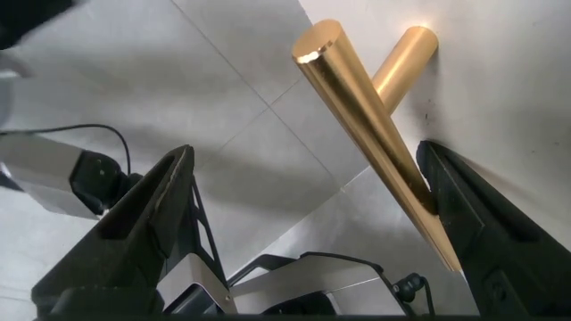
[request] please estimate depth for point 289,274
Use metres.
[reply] 0.577
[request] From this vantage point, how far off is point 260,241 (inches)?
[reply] 37.9
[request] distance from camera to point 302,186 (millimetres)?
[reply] 859
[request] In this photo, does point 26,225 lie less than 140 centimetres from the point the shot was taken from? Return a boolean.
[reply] True
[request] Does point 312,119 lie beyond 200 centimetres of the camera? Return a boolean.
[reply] False
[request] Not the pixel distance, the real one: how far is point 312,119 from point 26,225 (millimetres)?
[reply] 682
